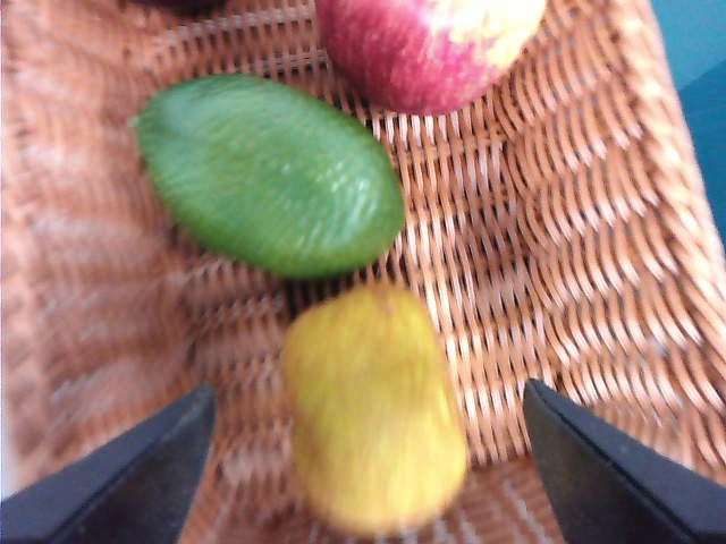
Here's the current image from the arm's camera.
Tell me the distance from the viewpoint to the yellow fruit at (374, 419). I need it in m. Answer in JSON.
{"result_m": 0.140}
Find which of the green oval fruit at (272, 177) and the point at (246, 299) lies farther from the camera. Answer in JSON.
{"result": "point at (246, 299)"}
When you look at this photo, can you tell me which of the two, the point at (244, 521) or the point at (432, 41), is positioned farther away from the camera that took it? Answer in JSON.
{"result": "point at (244, 521)"}
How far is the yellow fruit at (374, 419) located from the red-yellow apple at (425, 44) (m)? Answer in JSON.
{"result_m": 0.105}
